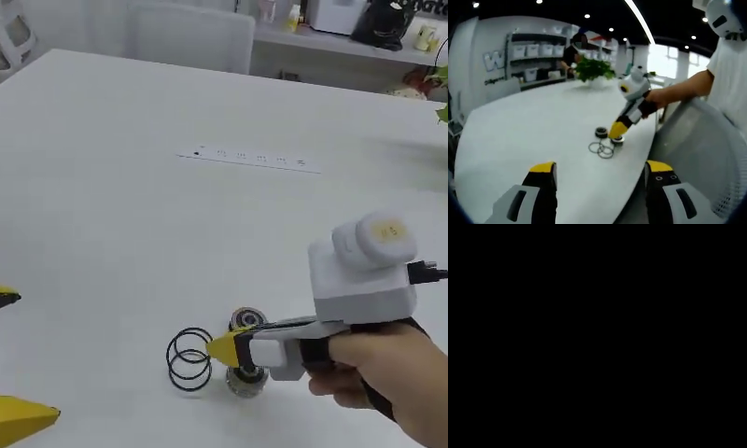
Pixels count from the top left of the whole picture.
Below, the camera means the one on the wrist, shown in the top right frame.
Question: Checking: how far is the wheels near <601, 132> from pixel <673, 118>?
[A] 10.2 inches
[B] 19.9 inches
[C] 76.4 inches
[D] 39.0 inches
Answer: A

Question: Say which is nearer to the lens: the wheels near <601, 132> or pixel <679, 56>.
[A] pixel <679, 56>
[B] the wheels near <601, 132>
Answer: B

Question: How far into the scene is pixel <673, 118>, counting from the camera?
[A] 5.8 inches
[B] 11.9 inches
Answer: B

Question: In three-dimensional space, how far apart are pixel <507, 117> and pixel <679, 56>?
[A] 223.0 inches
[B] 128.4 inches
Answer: A

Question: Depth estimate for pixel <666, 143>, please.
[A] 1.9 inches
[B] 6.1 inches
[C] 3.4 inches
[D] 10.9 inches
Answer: D

